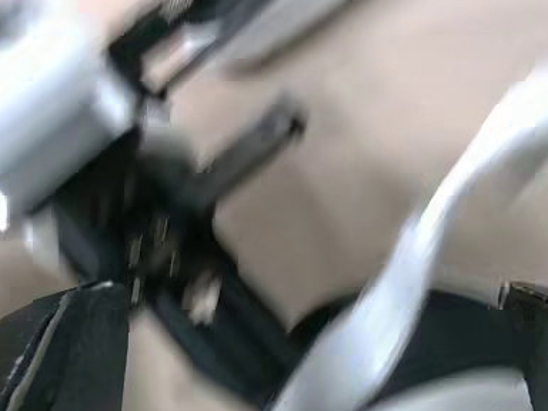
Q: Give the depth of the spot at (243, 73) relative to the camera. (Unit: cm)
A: Somewhere near 28.9 centimeters.
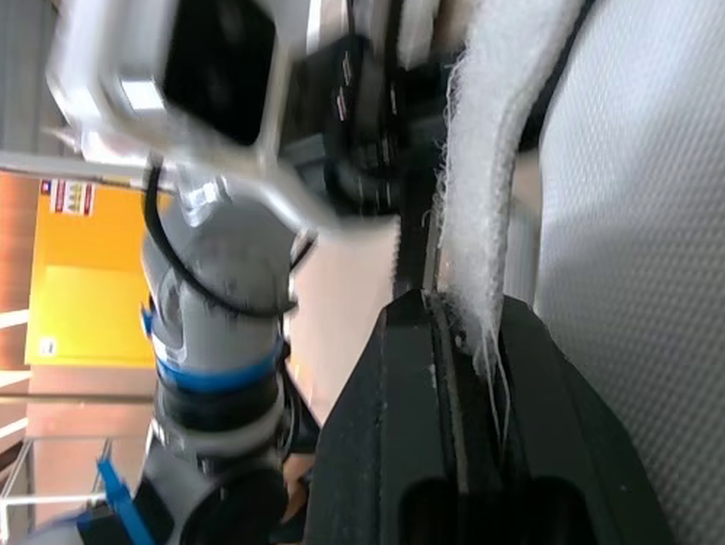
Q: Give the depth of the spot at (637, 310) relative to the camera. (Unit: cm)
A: Somewhere near 7.9 centimeters.
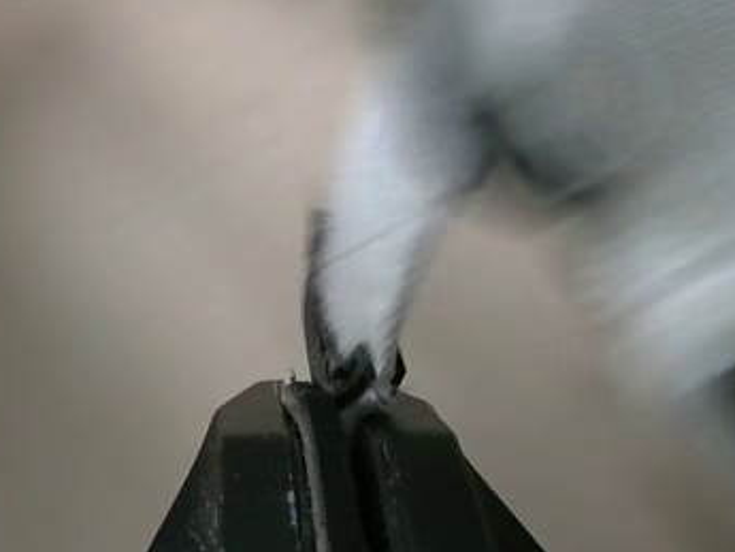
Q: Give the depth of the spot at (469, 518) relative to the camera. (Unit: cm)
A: Somewhere near 6.7 centimeters.
